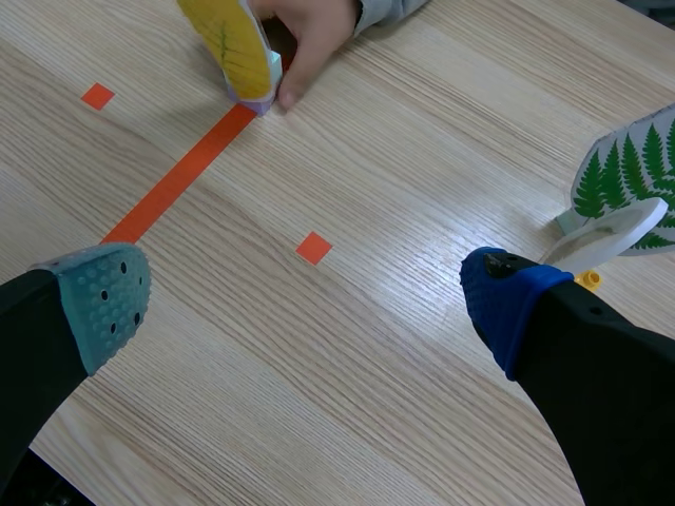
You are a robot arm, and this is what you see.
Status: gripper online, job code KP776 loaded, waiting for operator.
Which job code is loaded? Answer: KP776
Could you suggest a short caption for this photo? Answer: A robot gripper and a human hand share a wooden table with leaf-decorated pieces.
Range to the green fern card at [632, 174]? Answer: 26.1 centimetres
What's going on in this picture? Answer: Two black gripper fingers with teal and blue tips hover over a light wood-grain surface marked with red-orange tape, while a person's hand is by a yellow leaf piece and a green fern piece stands at the right.
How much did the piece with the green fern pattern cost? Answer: I can't tell its price from a photo.
